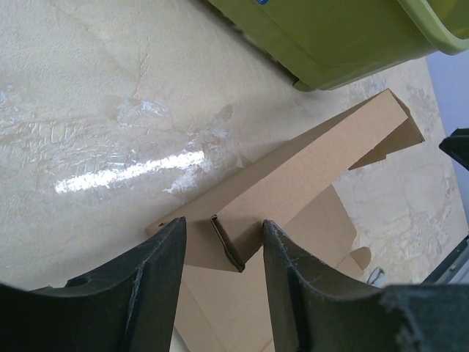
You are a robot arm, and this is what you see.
In camera coordinates, the box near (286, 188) has a depth of 15.8 centimeters.
To line up with the box, the gripper must shift right.
